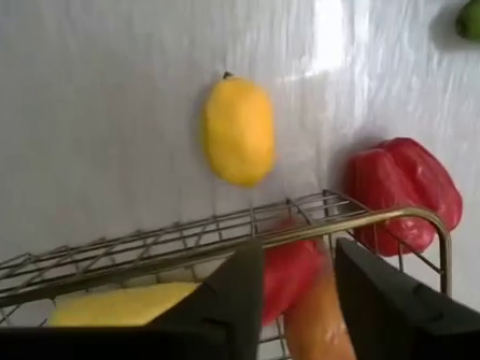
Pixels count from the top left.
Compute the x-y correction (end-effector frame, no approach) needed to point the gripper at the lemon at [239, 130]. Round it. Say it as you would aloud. one inch to the left, then one inch up
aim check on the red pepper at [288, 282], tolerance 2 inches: no
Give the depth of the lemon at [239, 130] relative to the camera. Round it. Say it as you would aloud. eight inches
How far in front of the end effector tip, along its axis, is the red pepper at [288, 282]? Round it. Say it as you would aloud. four inches
